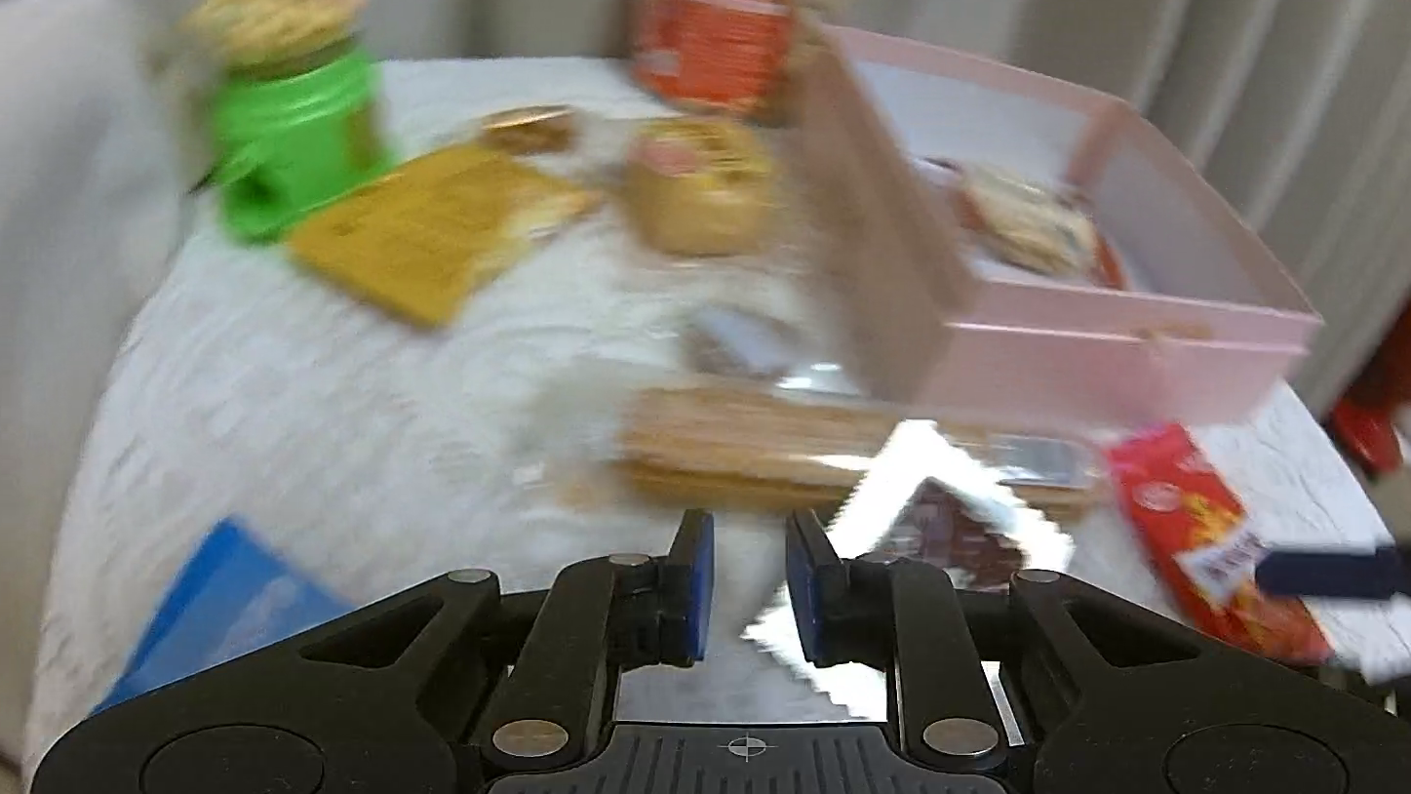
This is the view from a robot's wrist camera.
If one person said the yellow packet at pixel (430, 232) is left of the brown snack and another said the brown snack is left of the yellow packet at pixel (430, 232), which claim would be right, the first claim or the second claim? The first claim
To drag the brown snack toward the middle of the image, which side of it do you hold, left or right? Left
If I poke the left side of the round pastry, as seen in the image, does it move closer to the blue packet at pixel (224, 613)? No
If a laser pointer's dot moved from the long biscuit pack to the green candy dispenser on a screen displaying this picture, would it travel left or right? Left
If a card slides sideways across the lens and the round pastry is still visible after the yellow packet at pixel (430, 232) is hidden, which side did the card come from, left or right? Left
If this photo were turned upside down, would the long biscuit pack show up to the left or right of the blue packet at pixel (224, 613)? Left
